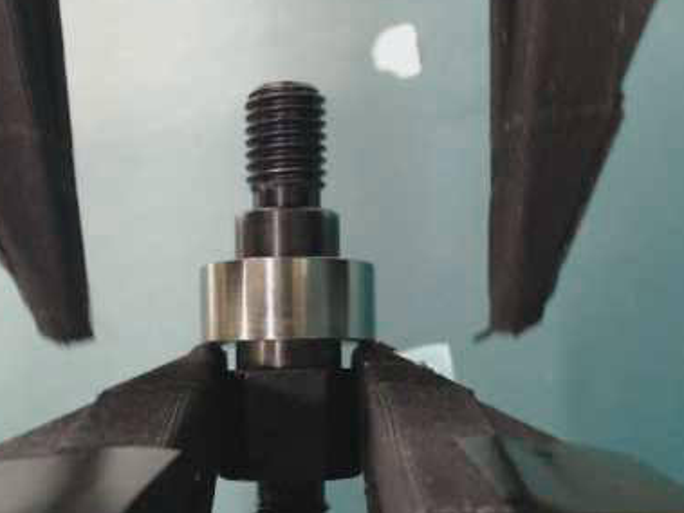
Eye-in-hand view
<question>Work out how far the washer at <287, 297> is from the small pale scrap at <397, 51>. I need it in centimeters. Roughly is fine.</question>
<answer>14 centimeters.</answer>
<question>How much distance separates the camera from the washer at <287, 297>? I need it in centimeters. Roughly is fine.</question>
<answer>15 centimeters.</answer>
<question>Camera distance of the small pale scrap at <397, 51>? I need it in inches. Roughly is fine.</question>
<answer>11 inches.</answer>
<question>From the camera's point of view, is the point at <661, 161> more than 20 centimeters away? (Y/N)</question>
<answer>Y.</answer>
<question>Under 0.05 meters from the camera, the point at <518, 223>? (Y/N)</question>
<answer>N.</answer>
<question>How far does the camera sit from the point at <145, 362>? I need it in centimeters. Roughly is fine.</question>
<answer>24 centimeters.</answer>
